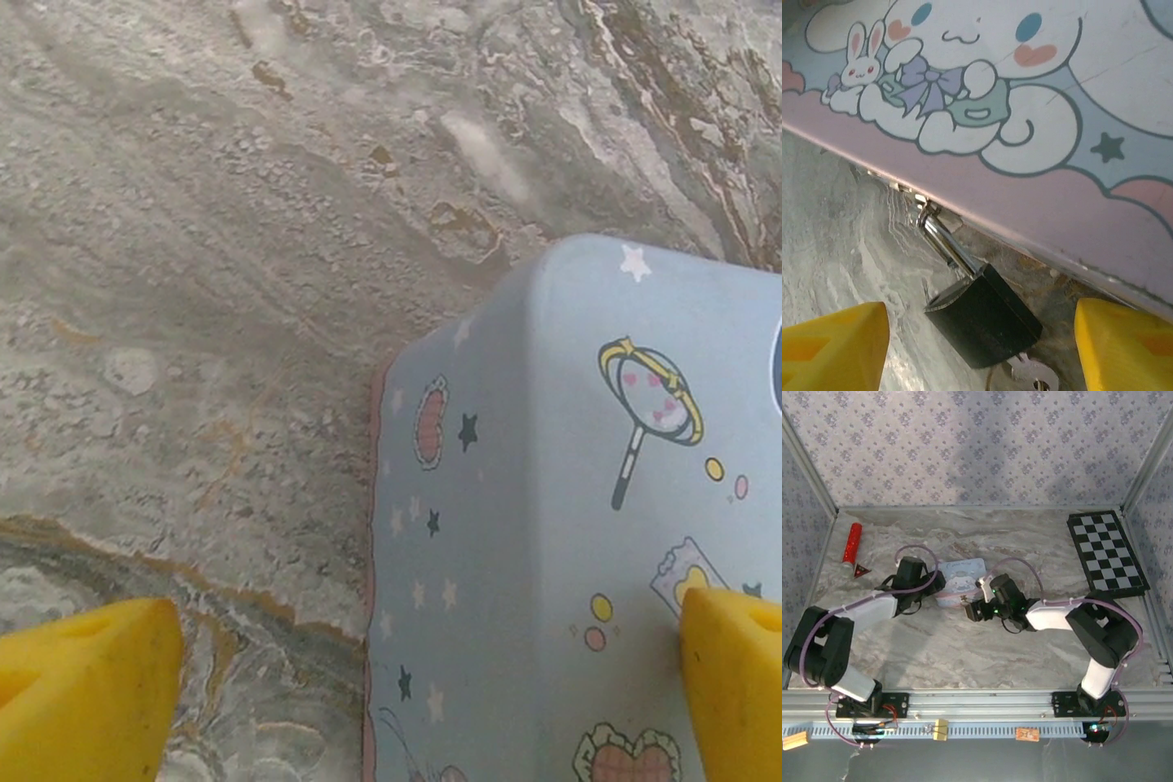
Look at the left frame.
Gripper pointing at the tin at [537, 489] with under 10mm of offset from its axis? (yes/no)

no

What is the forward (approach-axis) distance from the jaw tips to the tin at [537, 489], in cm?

0.7

